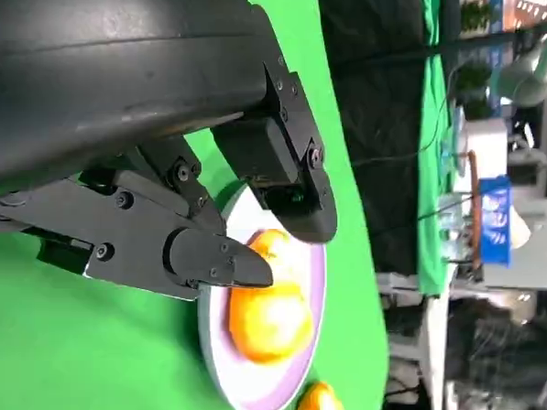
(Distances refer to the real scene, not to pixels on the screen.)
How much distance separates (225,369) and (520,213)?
1.571 meters

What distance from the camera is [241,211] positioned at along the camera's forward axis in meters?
0.279

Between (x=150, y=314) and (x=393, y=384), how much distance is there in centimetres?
418.9

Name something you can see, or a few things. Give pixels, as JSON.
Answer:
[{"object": "plate", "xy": [310, 341]}]

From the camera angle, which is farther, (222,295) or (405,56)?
(405,56)

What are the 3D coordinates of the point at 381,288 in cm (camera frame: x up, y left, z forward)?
(-26.1, -33.4, 111.8)

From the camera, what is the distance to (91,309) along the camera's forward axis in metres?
0.173

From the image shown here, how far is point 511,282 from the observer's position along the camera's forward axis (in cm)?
123.2

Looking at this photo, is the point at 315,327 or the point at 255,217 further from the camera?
the point at 315,327

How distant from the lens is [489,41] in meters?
0.659

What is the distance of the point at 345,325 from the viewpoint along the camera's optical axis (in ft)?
1.681

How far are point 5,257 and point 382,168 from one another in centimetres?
86.1

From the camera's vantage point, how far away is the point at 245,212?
28.3 cm

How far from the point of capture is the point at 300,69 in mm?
402

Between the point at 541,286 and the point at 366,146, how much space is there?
32.68 inches

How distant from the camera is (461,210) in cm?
94.4

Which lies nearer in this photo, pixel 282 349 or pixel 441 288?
pixel 282 349

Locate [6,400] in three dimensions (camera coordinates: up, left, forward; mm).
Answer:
(-77, 104, 140)
